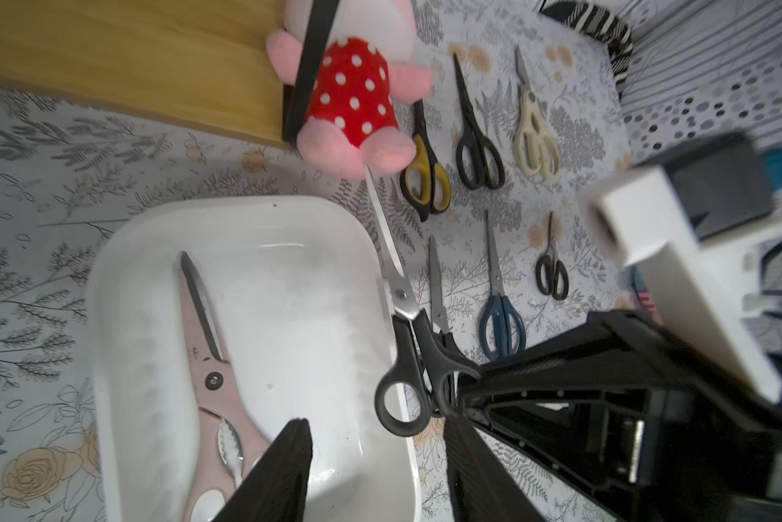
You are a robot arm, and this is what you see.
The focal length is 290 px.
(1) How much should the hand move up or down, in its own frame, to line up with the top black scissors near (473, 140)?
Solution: 50 millimeters up
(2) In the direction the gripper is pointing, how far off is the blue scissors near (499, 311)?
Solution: 218 millimeters
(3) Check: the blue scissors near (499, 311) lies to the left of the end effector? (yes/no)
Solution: no
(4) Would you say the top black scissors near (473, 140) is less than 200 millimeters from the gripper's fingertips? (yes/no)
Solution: no
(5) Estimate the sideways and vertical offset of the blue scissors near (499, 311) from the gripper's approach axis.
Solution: 146 millimeters right, then 113 millimeters down
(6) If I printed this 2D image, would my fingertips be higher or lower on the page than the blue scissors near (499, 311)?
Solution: lower
